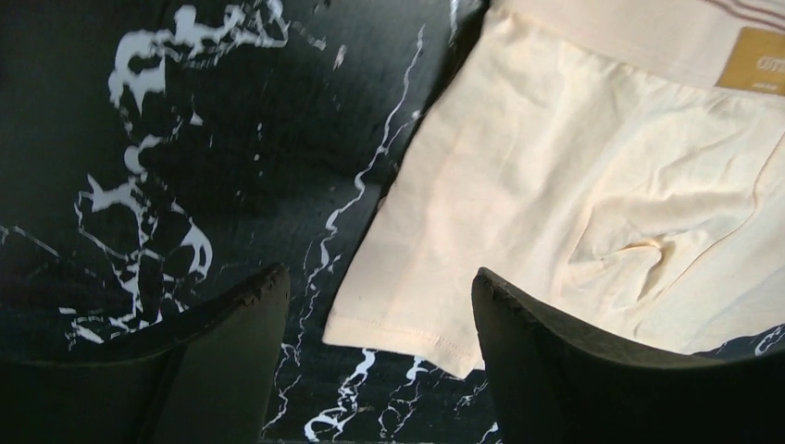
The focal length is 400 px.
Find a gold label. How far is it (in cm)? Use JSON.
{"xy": [753, 73], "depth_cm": 18.1}
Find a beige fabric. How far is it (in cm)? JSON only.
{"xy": [592, 170], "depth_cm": 19.4}
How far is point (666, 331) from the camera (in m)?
0.28
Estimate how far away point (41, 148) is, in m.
0.14
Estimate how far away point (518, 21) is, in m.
0.15
